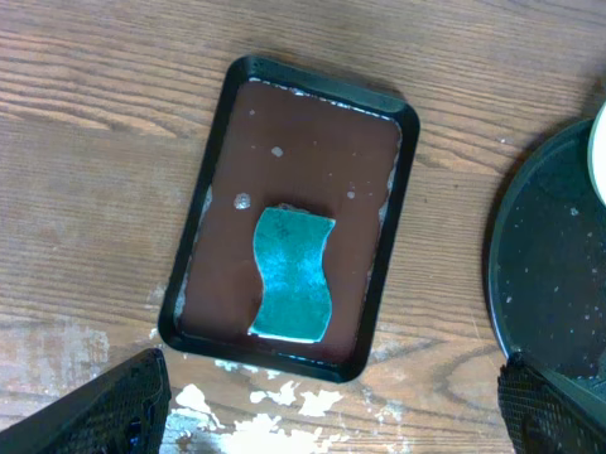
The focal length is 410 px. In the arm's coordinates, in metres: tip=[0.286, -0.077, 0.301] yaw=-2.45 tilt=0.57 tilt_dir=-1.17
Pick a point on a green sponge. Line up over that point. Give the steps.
Green sponge: pixel (291, 233)
Where the gripper would land: (275, 291)
Error right in the picture ~ 0.012 m
Error up in the picture ~ 0.052 m
Picture right, in the arm's axes = (cos(yaw), sin(yaw)) = (cos(-2.45), sin(-2.45)) = (-0.770, -0.638)
Picture up, in the arm's axes = (-sin(yaw), cos(yaw)) = (0.638, -0.770)
Move = error right * picture right + error up * picture up = 0.012 * (-0.770, -0.638) + 0.052 * (0.638, -0.770) = (0.024, -0.048) m
New position = tip + move = (0.286, -0.077) + (0.024, -0.048) = (0.310, -0.125) m
Length of the move = sqrt(0.024**2 + (-0.048)**2) = 0.054 m
Lined up to begin with (within 0.02 m)? 0.054 >= 0.02, so no
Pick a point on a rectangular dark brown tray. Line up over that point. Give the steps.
Rectangular dark brown tray: pixel (254, 68)
Where the gripper would land: (275, 291)
Error right in the picture ~ -0.026 m
Error up in the picture ~ 0.212 m
Picture right, in the arm's axes = (cos(yaw), sin(yaw)) = (cos(-2.45), sin(-2.45)) = (-0.770, -0.638)
Picture up, in the arm's axes = (-sin(yaw), cos(yaw)) = (0.638, -0.770)
Move = error right * picture right + error up * picture up = -0.026 * (-0.770, -0.638) + 0.212 * (0.638, -0.770) = (0.155, -0.147) m
New position = tip + move = (0.286, -0.077) + (0.155, -0.147) = (0.441, -0.224) m
Length of the move = sqrt(0.155**2 + (-0.147)**2) = 0.214 m
Lined up to begin with (within 0.02 m)? 0.214 >= 0.02, so no
